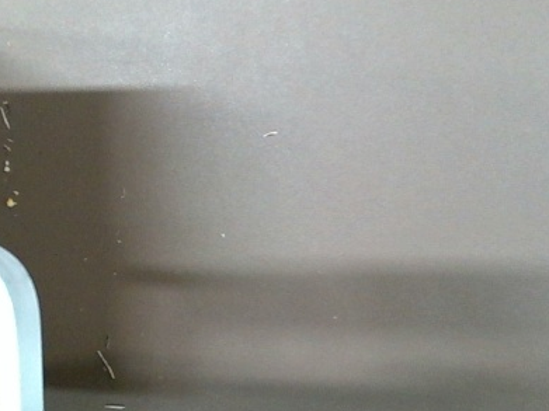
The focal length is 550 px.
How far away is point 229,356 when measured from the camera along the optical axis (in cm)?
27.8

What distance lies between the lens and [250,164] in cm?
26.9

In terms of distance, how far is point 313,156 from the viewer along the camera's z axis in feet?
0.878

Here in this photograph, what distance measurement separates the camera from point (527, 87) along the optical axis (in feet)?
0.855

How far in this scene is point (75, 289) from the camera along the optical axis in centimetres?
27.9

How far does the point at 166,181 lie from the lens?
272mm

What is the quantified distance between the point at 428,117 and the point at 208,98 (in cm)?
10.5

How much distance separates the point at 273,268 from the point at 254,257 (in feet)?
0.035

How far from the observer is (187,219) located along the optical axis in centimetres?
27.3

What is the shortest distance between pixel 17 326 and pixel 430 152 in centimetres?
20.5

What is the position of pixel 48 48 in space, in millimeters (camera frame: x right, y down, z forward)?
(-115, -80, 269)

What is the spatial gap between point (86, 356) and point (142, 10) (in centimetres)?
18.2

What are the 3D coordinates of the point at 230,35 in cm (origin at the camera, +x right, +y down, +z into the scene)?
(-2.1, -8.2, 26.5)

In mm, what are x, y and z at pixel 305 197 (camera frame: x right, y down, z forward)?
(15, -4, 269)

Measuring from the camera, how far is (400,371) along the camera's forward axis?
27.5 cm

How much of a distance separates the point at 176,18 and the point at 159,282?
13.2cm

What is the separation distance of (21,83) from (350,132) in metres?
0.169

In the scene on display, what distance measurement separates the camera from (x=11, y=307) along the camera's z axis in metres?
0.115
